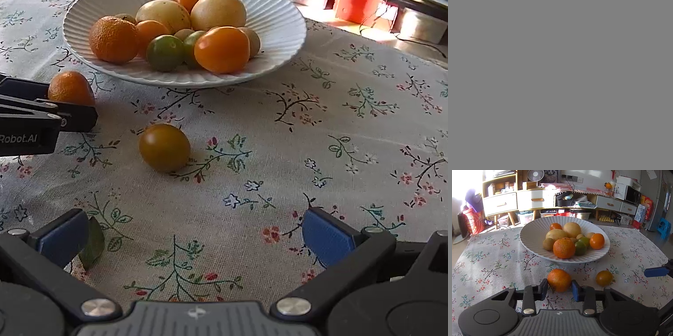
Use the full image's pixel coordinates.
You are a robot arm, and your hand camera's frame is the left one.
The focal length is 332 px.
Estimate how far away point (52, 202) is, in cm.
18.2
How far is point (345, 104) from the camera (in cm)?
25.3
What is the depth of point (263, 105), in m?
0.240
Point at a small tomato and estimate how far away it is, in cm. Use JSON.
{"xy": [165, 147], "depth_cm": 19.2}
